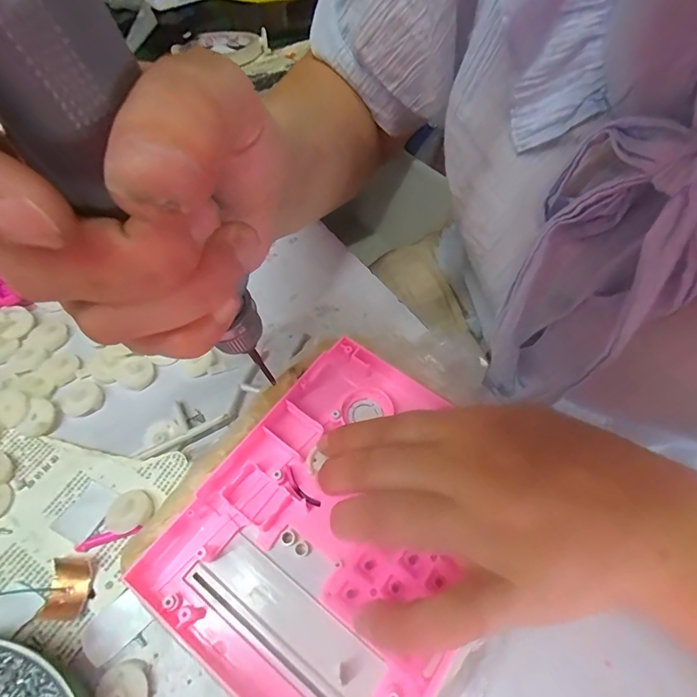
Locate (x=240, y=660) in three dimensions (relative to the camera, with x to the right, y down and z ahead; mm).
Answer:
(-47, 135, 180)

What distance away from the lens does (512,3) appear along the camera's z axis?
0.18 m

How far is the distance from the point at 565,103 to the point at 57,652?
35.6 cm

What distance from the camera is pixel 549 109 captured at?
0.20m

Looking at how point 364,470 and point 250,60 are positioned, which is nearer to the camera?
point 364,470

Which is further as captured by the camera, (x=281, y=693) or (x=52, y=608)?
(x=52, y=608)

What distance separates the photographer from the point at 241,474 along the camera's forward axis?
0.712 feet

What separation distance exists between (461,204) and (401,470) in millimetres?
184

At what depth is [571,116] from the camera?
194mm

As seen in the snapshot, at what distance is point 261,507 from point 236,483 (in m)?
0.02

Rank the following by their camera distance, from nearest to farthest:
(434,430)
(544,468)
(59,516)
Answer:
1. (544,468)
2. (434,430)
3. (59,516)

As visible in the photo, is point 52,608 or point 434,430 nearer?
point 434,430

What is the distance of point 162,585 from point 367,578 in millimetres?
92

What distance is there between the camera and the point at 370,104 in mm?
295

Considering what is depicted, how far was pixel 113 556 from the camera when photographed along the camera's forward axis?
0.730 ft

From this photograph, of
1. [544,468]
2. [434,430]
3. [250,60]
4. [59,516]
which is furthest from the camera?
[250,60]

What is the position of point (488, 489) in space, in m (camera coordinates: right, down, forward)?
(0.052, 0.052, 0.153)

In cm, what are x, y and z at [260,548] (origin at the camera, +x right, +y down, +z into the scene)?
(-4.3, 9.8, 20.4)

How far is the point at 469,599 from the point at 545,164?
0.20 m

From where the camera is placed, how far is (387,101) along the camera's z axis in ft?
0.95

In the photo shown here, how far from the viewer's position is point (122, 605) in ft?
0.70

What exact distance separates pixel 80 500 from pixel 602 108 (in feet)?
1.07

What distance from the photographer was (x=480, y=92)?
0.751ft
